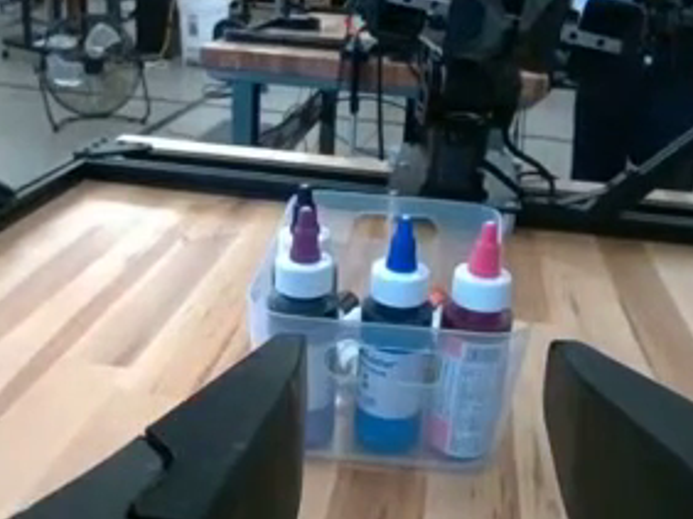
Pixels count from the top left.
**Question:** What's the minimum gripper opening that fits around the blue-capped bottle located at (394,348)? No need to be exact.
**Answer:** Around 29 mm across.

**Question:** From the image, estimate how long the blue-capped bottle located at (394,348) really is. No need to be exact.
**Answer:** around 114 mm

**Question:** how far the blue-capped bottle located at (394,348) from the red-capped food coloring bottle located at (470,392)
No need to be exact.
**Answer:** Around 42 mm, point to point.

